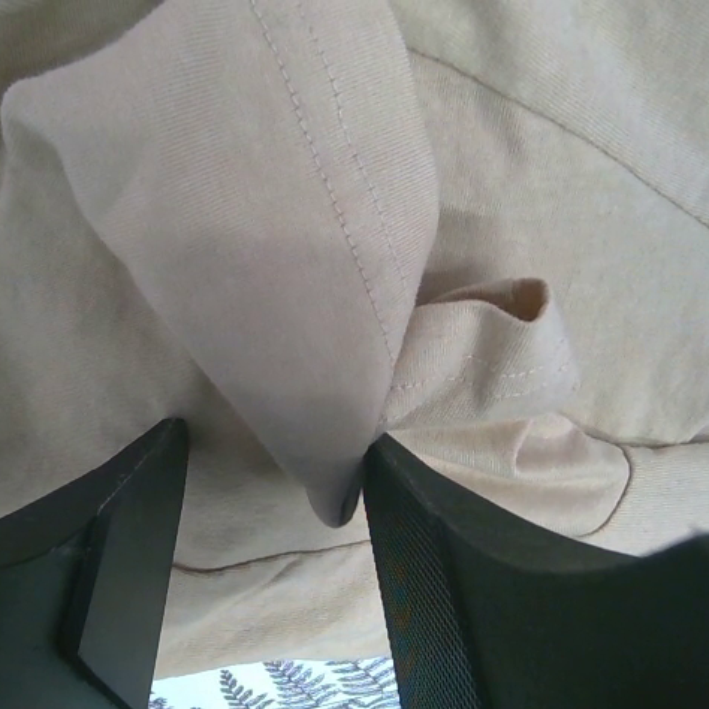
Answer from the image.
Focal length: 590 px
Operator question: is the tan cloth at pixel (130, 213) on the right of the gripper? Reply YES or NO.
Answer:
NO.
